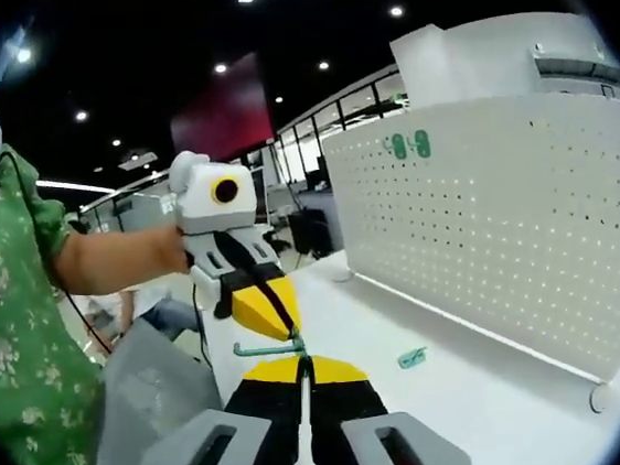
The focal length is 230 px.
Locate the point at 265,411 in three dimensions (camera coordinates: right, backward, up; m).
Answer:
(-0.014, -0.057, -0.056)

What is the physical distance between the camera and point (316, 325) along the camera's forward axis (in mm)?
461

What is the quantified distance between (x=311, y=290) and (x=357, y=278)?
129mm

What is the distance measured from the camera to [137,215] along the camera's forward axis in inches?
191.50

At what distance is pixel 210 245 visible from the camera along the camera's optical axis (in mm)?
198

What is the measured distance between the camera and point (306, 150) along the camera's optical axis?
5.435 meters

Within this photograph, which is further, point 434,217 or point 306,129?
point 306,129

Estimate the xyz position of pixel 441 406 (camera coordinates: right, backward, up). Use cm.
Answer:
(17.8, -20.7, -22.6)

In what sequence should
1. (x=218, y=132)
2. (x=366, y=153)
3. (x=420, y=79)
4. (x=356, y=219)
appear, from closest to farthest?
(x=366, y=153), (x=356, y=219), (x=218, y=132), (x=420, y=79)

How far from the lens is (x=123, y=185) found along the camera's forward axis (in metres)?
4.622

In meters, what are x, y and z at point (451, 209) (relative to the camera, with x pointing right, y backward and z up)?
(0.219, -0.312, 0.038)

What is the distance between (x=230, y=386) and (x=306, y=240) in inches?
100.39

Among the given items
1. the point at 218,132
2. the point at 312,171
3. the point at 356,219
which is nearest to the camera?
the point at 356,219

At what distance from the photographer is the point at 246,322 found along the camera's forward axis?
0.156 metres

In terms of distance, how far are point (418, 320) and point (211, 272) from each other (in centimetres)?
38.7

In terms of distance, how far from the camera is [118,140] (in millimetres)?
3059

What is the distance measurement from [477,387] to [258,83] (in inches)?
35.73

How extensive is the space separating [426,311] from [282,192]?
4.933 metres

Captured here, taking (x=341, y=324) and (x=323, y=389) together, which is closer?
(x=323, y=389)

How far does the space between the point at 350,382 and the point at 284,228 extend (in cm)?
474.3

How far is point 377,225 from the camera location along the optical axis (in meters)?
0.487

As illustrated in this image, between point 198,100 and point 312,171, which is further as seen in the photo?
point 312,171

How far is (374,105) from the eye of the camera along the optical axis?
3.628 m
